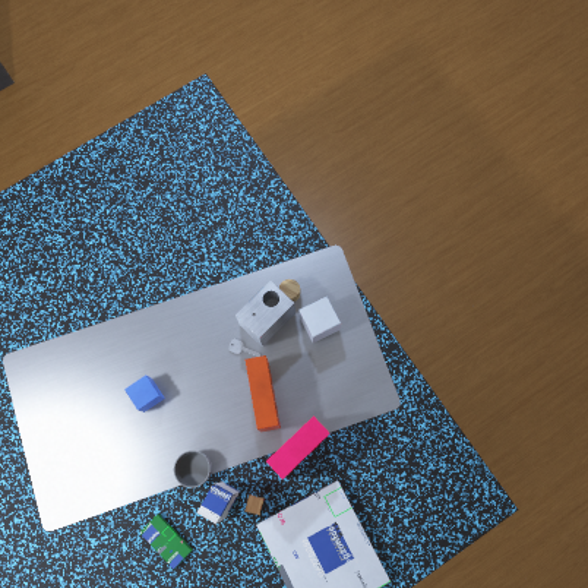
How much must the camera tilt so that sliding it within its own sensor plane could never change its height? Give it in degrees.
16

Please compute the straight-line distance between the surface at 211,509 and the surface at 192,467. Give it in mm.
130

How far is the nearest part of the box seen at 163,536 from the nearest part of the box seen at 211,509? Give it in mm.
63

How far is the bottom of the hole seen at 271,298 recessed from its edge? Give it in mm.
47

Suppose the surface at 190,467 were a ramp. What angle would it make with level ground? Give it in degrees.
1

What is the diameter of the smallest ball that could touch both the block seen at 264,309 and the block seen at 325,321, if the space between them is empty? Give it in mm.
9

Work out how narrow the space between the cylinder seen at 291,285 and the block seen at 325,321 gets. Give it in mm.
29

